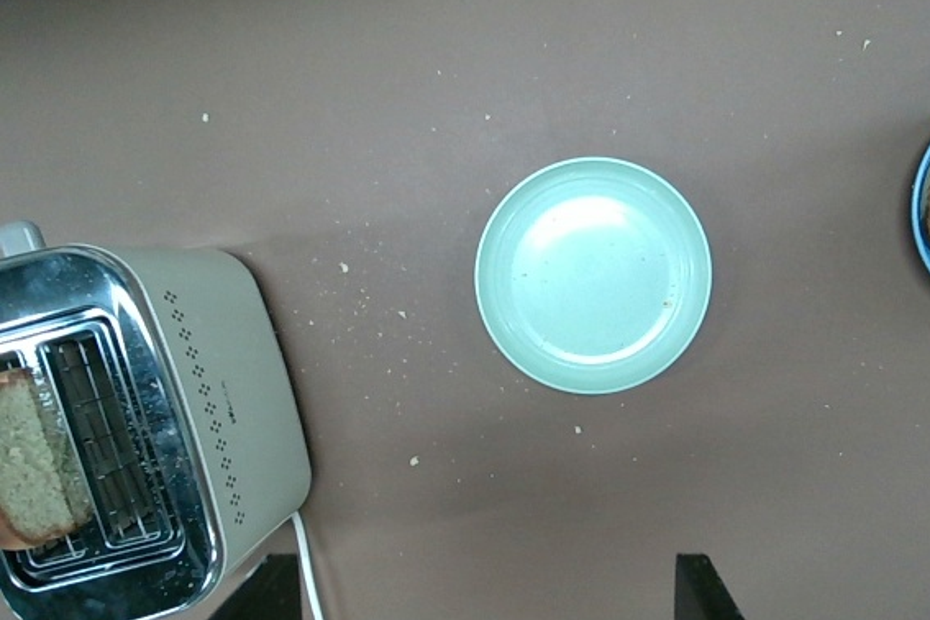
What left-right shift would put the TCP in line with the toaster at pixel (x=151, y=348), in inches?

left by 8.9

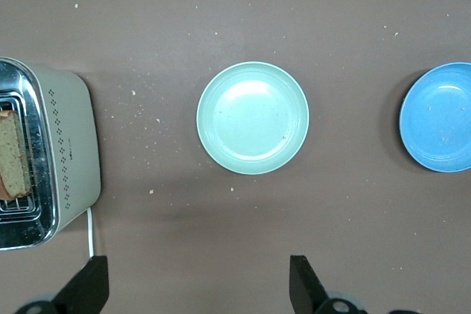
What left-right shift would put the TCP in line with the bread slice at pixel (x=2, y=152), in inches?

left by 9.4

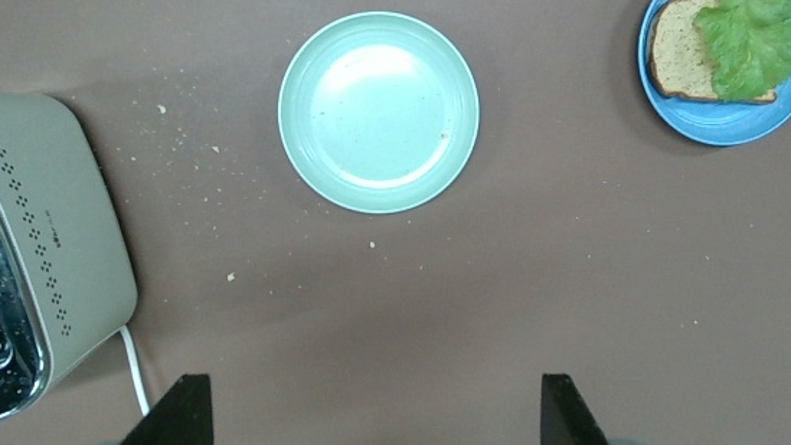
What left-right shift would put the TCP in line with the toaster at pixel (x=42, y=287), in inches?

left by 10.6

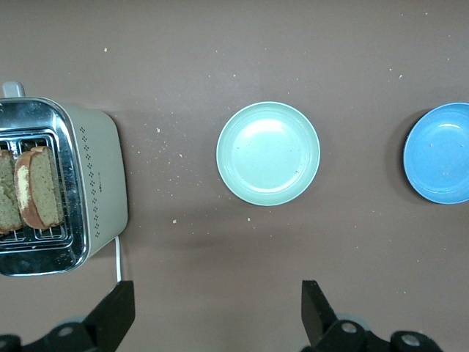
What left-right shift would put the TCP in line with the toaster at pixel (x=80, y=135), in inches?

left by 8.3

